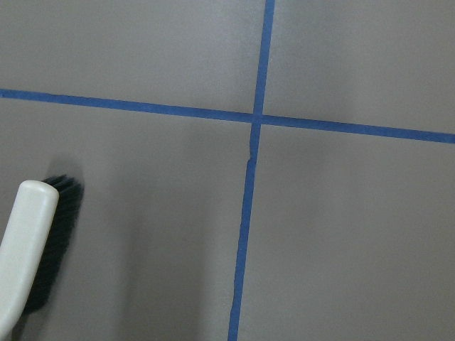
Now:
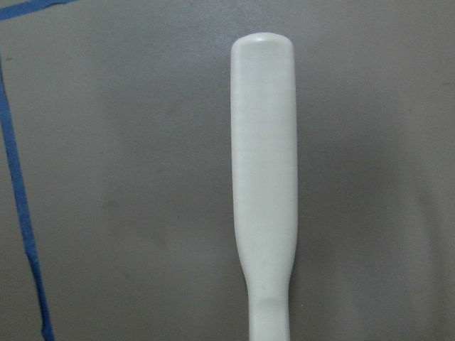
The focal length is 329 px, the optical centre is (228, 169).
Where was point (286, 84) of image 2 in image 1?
[43, 219]
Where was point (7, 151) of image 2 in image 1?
out of view
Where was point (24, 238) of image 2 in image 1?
out of view
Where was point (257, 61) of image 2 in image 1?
[30, 198]
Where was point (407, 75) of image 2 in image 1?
[161, 225]
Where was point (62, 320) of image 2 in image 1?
out of view
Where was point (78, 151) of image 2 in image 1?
out of view
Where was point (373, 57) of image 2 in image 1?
[145, 205]
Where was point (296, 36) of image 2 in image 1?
[101, 173]
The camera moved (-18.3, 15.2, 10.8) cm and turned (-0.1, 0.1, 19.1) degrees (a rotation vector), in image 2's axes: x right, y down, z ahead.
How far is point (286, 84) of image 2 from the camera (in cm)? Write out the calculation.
In image 1: (43, 219)
Lens distortion: small
Corrected for the turn = (43, 219) rotated by (0.1, -0.1, -19.1) degrees = (69, 276)
Disparity in x = 69 − 286 = -217 px
Pixels from centre = 69 − 228 = -159 px
Depth = (focal length × move right − pixels from centre × move ahead) / disparity = (329 × (-18.3) − (-159) × 10.8) / (-217) = (-6020.7 − (-1717.2)) / (-217) = -4303.5 / (-217) = 19.8 cm
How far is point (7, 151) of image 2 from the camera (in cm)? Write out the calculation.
In image 1: out of view, so can't triangulate
Depth ≈ 26.7 cm
